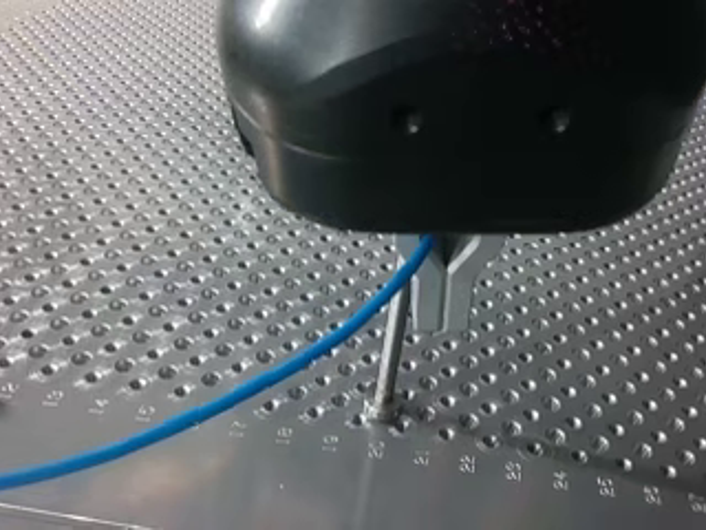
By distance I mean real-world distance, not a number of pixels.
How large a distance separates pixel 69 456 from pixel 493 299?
0.748 feet

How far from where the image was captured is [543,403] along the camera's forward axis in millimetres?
317

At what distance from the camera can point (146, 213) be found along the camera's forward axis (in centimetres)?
41.8

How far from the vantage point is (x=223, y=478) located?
0.268m

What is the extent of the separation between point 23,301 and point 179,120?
227 millimetres

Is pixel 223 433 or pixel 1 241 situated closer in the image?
pixel 223 433

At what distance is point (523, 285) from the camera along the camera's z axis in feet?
1.291

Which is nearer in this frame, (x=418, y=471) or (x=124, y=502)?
(x=124, y=502)

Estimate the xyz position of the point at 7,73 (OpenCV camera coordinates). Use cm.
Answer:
(-27.7, -15.3, 56.3)

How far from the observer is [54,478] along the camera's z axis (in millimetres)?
262

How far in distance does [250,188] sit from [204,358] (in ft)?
0.535

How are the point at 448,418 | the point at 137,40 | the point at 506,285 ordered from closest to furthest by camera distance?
the point at 448,418
the point at 506,285
the point at 137,40

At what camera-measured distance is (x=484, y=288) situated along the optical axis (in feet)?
1.272

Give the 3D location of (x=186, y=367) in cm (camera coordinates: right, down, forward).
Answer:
(-7.7, 4.8, 31.5)

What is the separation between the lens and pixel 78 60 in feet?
1.974

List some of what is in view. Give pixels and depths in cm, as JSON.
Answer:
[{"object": "post", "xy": [391, 354], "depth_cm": 28.3}]

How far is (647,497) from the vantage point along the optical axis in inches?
10.89

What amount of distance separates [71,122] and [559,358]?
15.09 inches
